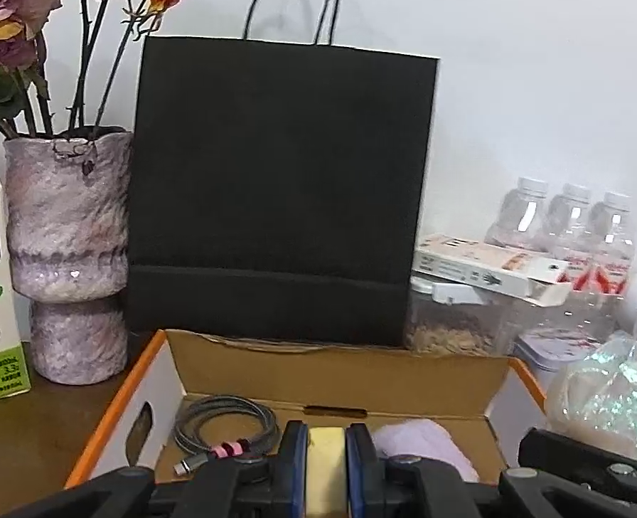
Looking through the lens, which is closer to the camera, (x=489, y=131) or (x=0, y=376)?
(x=0, y=376)

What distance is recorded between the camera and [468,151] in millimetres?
559

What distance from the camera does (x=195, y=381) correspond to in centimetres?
46.8

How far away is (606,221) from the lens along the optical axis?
0.571 m

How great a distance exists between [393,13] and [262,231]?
0.272 metres

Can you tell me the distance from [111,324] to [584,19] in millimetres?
614

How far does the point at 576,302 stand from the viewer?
569 millimetres

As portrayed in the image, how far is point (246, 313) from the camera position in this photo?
18.43 inches

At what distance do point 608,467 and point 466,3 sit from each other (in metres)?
0.515

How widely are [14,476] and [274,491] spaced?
357mm

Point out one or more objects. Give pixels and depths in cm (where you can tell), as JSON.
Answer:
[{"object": "lilac cloth", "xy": [424, 446]}, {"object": "orange cardboard box", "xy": [111, 435], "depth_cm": 31.0}, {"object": "coiled cable", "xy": [225, 435]}, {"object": "thin yellow block", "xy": [325, 492], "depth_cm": 10.7}]

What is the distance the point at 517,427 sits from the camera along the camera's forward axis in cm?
41.9

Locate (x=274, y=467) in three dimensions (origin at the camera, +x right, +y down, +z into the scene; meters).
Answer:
(-0.009, 0.042, 0.102)

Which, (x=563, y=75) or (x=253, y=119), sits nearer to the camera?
(x=253, y=119)

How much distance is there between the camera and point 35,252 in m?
0.416

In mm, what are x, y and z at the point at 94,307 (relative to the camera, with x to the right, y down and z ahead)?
(-210, 43, 465)

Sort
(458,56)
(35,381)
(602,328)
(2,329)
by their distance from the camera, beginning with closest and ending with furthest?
(2,329) → (35,381) → (458,56) → (602,328)

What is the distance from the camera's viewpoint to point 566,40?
526 mm
